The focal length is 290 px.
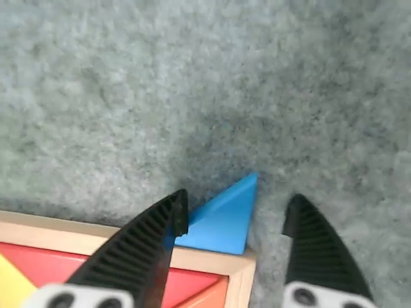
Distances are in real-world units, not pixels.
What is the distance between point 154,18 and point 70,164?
68 millimetres

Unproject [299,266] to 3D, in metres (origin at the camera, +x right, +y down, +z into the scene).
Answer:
(0.025, 0.033, 0.085)

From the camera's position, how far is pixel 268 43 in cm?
10.6

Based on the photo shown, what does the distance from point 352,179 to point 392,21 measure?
0.060 meters

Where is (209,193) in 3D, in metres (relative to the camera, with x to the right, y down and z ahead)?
(-0.001, 0.017, 0.123)

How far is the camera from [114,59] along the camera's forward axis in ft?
0.361

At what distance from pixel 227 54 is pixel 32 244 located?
11.1 centimetres

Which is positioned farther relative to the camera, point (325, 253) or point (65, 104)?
point (65, 104)

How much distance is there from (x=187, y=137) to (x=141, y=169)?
0.024 m

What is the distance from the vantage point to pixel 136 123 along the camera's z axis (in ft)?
0.382

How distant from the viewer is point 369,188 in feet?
0.388

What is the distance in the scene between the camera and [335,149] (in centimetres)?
11.5

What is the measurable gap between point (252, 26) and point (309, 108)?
0.037 m

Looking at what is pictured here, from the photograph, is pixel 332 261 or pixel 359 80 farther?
pixel 359 80

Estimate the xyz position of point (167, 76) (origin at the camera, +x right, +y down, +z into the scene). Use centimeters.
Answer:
(-1.7, -3.0, 11.1)

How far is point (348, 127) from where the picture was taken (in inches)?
4.43

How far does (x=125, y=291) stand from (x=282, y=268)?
0.078 meters

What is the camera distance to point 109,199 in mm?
126

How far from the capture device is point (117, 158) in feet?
0.396

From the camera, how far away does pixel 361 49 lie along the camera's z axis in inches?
4.14

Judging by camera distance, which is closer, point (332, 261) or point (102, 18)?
point (332, 261)
